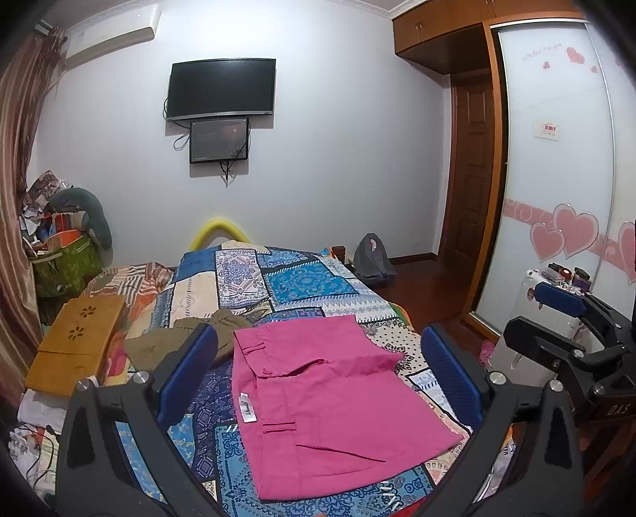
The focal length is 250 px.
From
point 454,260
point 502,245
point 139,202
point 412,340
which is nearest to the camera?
point 412,340

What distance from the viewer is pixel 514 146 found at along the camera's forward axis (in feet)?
2.979

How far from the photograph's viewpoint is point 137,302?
833 mm

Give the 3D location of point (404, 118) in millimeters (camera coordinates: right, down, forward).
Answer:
(759, -1237, 1834)

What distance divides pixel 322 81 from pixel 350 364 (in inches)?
73.64

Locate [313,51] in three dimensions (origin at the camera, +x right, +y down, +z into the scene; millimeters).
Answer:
(-44, -1567, 1374)

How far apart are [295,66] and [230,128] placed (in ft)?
2.280

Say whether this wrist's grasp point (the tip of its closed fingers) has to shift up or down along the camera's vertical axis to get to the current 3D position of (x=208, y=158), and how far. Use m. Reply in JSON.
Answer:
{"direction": "up", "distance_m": 0.677}

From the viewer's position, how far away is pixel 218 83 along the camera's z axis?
1215mm

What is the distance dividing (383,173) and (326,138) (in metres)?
0.596

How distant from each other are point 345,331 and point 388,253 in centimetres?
182.9

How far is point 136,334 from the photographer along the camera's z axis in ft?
1.809

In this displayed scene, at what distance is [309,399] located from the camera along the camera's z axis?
1.086ft

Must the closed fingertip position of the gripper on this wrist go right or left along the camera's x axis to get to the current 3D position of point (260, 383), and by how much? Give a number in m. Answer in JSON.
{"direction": "left", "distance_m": 0.098}

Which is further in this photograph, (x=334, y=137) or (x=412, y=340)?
(x=334, y=137)

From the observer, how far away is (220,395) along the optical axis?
0.350m

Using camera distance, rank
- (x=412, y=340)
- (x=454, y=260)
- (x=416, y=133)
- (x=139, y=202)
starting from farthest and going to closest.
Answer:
(x=454, y=260), (x=416, y=133), (x=139, y=202), (x=412, y=340)

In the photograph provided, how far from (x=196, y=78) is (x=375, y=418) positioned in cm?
188.5

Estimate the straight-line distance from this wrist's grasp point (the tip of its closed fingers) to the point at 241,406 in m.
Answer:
0.286

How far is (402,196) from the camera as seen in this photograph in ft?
6.939

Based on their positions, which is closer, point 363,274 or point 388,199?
point 363,274

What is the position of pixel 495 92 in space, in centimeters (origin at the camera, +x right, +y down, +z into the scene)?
(99.1, -92.0, 85.6)

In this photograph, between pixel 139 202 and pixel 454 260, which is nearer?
pixel 139 202

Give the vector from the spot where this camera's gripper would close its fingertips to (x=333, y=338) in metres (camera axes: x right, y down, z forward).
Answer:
(0.034, 0.156, 0.417)

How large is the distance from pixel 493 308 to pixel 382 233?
1220mm

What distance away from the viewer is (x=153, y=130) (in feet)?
4.002

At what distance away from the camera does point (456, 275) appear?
216.7 cm
